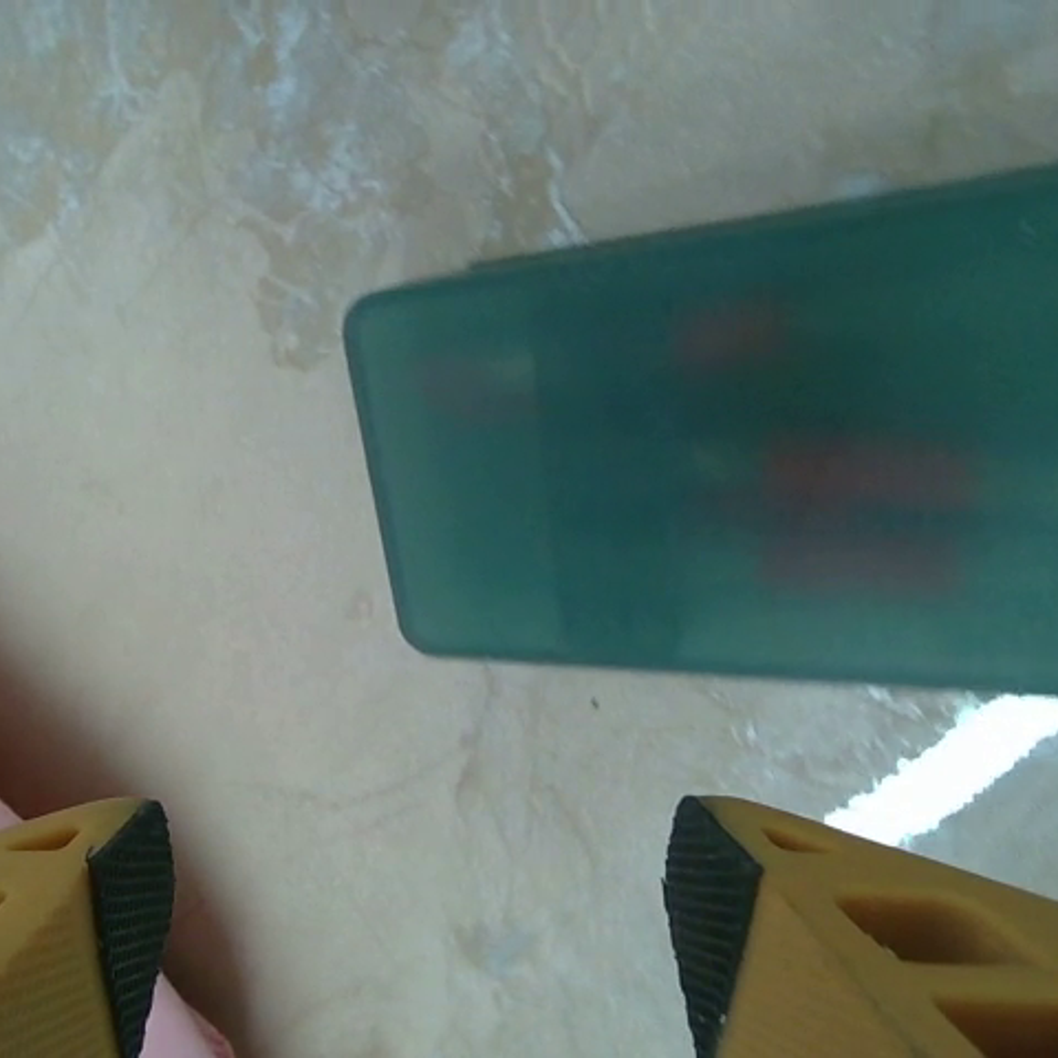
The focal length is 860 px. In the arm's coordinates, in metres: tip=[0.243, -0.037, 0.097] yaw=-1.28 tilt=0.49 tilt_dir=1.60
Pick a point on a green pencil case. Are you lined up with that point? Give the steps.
Green pencil case: at (772, 463)
Spot straight below the gripper: (610, 615)
Gap right in the image ≈ 0.024 m
Gap up in the image ≈ 0.030 m
Image right, in the arm's axes = (cos(yaw), sin(yaw)) = (cos(-1.28), sin(-1.28)) = (0.287, -0.958)
Image up, in the arm's axes = (-sin(yaw), cos(yaw)) = (0.958, 0.287)
Move = gap right × image right + gap up × image up = 0.024 × (0.287, -0.958) + 0.030 × (0.958, 0.287) = (0.036, -0.014) m
Goal = tip + move = (0.243, -0.037) + (0.036, -0.014) = (0.279, -0.051) m
Length of the move = √(0.036² + (-0.014)²) = 0.039 m
Lined up (within 0.02 m)? 0.039 ≥ 0.02, so no
